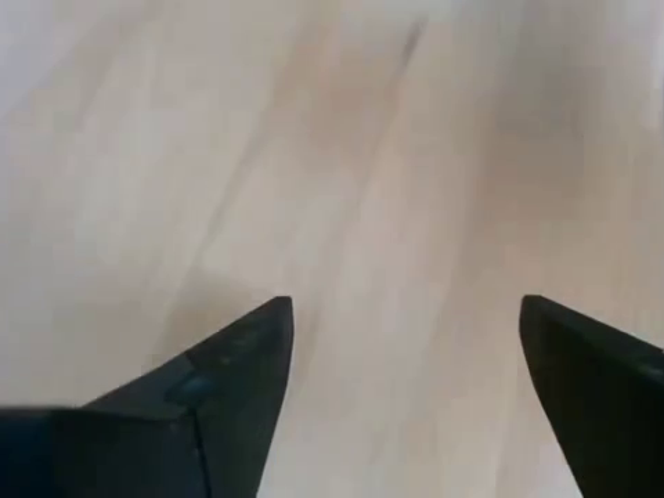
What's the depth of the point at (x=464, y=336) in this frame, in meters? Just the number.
0.184

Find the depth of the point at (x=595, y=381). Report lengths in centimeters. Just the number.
7.4

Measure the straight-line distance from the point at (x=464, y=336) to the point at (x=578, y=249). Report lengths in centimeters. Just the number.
8.3

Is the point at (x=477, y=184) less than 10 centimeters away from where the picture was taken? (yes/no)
No.

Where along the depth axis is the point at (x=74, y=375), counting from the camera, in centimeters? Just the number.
13.4

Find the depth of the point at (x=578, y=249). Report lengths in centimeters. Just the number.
21.6

